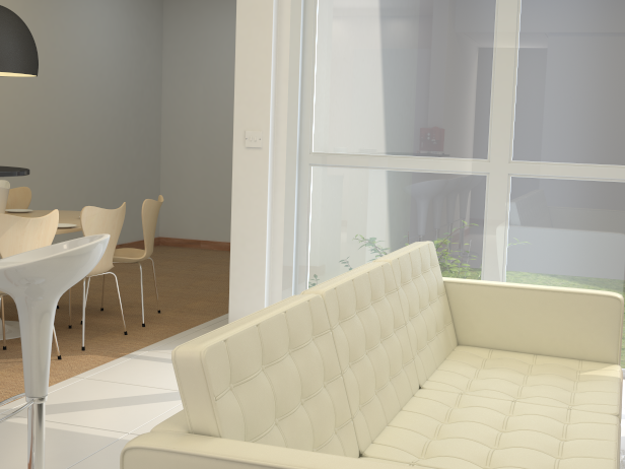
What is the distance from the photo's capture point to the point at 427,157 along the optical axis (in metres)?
5.63

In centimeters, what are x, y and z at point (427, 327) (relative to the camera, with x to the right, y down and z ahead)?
(47, 38, 368)

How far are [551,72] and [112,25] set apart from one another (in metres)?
5.73

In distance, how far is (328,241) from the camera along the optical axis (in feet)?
19.4

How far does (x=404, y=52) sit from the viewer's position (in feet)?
18.4

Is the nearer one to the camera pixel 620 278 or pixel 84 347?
pixel 620 278

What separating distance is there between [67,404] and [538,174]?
9.80 feet

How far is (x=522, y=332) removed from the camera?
4015 millimetres

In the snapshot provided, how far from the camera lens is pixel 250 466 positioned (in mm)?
1780

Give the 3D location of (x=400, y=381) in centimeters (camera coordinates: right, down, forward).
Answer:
(31, 52, 317)

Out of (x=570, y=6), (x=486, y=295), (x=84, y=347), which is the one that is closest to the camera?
(x=486, y=295)

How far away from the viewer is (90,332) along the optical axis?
6.18 m

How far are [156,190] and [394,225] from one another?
5.59 m

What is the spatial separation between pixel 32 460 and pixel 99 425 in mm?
1097

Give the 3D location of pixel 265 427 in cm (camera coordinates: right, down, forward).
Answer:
(-11, 45, 211)

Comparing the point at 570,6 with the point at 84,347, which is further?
the point at 84,347

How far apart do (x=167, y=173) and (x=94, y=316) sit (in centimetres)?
431

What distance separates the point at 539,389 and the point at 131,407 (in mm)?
2100

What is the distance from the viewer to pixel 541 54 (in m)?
5.34

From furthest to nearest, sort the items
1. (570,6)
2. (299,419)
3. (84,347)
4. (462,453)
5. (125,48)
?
(125,48), (84,347), (570,6), (462,453), (299,419)

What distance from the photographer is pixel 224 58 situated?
34.2ft

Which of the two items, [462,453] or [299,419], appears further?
[462,453]

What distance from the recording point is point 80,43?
30.0 feet
